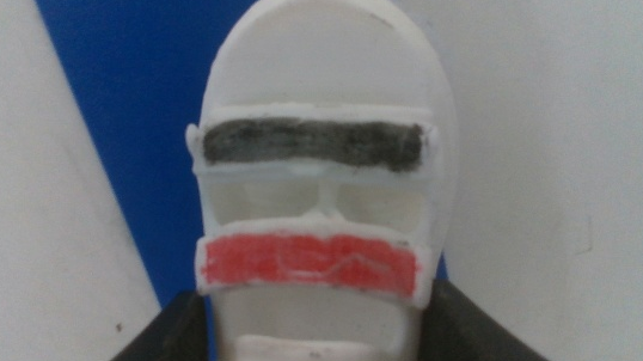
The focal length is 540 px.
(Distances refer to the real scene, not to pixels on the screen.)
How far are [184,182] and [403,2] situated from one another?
8.9 centimetres

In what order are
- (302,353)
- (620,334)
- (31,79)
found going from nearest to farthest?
(302,353) < (31,79) < (620,334)

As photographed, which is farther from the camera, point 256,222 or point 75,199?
point 75,199

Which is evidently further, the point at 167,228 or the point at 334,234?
the point at 167,228

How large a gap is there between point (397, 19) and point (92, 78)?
9.3 centimetres

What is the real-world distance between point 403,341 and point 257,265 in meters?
0.038

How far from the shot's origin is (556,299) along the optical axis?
21.1cm

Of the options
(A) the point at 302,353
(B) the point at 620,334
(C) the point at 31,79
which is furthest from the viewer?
(B) the point at 620,334

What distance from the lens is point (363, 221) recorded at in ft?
0.413

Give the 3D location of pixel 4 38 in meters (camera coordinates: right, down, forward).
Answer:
(-0.088, -0.039, 0.147)

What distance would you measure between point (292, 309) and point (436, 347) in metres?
0.034

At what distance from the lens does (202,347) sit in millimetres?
106

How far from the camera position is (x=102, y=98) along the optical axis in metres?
0.157

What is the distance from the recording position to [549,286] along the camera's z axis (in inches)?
8.23

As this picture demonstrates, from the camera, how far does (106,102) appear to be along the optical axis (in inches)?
6.20

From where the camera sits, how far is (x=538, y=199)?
200mm

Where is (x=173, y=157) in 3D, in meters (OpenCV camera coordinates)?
(-0.046, -0.007, 0.166)

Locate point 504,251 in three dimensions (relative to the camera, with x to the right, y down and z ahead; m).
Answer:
(0.067, 0.026, 0.203)

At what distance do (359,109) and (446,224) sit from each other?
87 mm

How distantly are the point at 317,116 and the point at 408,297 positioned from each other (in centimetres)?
4.7

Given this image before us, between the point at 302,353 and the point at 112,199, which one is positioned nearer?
the point at 302,353

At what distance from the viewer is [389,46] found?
129 mm

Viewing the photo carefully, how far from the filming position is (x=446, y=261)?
20.0cm
